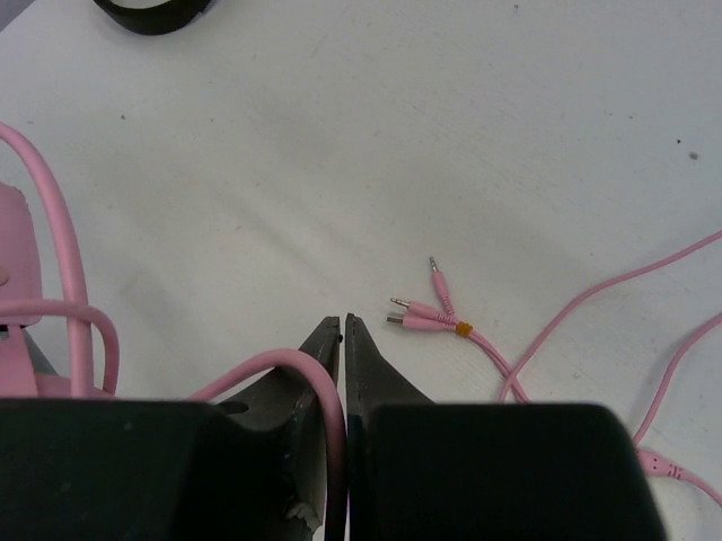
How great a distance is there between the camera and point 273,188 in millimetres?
402

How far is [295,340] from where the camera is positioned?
1.170ft

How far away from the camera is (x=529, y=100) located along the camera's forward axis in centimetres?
37.9

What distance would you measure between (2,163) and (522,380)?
56.8 cm

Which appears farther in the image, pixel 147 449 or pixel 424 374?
pixel 424 374

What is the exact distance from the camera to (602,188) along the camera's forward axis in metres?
0.345

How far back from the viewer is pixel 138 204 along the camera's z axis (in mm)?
427

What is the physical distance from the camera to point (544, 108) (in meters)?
0.374

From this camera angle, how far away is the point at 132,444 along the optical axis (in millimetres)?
32

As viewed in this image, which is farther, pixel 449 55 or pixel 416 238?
pixel 449 55

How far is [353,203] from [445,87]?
0.451ft

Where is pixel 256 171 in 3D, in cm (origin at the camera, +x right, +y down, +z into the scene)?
(-9.8, -9.8, 41.1)

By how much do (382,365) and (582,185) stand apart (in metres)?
0.316

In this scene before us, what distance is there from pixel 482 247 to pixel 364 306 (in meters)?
0.104

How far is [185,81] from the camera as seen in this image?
1.513 ft

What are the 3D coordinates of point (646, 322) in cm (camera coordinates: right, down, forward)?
(20.3, 3.2, 31.1)

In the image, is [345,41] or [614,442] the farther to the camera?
[345,41]

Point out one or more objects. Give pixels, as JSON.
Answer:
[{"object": "thin pink cable", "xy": [327, 395]}]
